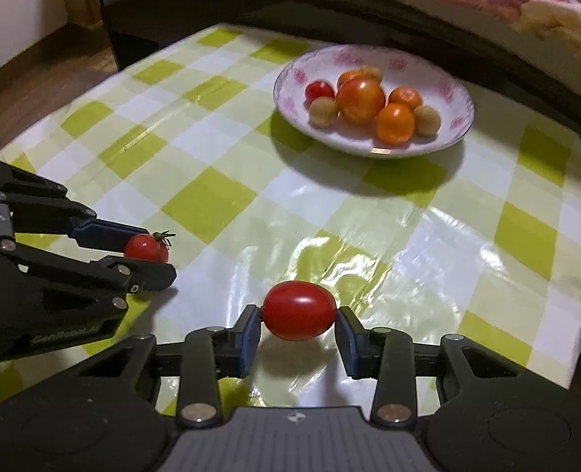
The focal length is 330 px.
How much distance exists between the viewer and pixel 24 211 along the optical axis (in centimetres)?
12.9

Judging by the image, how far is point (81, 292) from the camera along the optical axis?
110mm

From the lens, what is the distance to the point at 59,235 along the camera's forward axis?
231mm

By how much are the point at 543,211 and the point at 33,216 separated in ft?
1.18

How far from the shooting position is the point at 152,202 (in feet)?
0.82

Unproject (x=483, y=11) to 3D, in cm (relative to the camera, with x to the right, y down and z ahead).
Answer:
(18.1, -21.2, 22.2)

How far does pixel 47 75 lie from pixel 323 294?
1536 mm

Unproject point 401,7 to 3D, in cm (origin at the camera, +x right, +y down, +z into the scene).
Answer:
(12.3, -25.7, 29.6)

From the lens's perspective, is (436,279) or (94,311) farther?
(436,279)

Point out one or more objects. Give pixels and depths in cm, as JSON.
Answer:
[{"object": "oval tomato", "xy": [299, 316], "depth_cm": 13.4}, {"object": "wooden floor", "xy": [28, 79], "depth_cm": 103.4}]

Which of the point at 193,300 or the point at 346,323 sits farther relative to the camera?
the point at 193,300

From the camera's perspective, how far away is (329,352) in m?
0.18

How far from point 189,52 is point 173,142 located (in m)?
0.20

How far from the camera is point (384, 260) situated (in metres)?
0.21

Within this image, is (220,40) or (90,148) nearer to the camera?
(90,148)

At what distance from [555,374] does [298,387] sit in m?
0.17

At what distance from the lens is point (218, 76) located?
35.3cm

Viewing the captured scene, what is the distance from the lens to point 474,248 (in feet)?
0.69
